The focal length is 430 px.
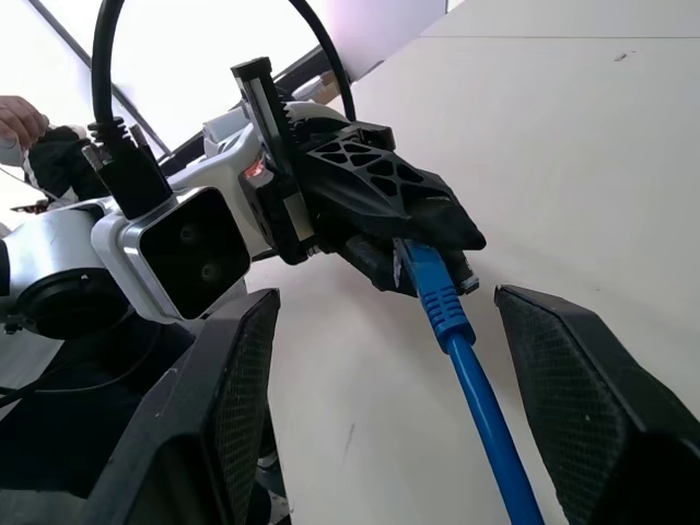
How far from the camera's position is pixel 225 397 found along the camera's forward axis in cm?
6.3

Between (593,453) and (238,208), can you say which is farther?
(238,208)

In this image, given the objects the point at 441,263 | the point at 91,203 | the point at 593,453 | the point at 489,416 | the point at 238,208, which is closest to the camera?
the point at 593,453

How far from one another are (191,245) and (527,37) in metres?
0.439

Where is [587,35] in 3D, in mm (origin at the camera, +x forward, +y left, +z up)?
(373, -213, 199)

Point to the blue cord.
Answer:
(465, 368)

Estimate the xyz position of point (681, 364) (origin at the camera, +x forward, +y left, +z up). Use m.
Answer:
(0.161, -0.127, -0.039)

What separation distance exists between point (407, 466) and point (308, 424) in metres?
0.068

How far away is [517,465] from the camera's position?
8.1 centimetres

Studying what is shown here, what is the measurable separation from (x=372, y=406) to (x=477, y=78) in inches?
14.26

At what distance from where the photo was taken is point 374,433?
215 millimetres

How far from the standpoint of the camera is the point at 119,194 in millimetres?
151

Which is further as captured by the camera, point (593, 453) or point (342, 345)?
point (342, 345)

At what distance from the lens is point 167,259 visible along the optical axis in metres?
0.154

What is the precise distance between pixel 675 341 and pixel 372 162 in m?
0.141

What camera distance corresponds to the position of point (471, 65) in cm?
47.1

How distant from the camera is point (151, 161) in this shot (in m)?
0.155

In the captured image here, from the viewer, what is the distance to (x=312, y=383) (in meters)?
0.261
